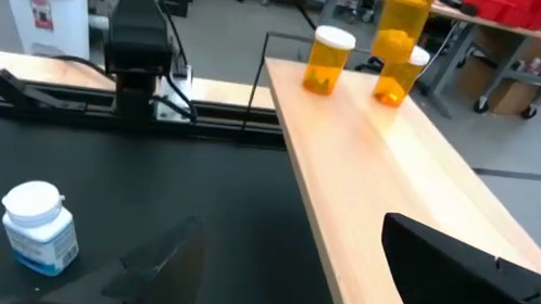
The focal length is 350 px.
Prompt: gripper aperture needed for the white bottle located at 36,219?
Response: Approx. 2.2in.

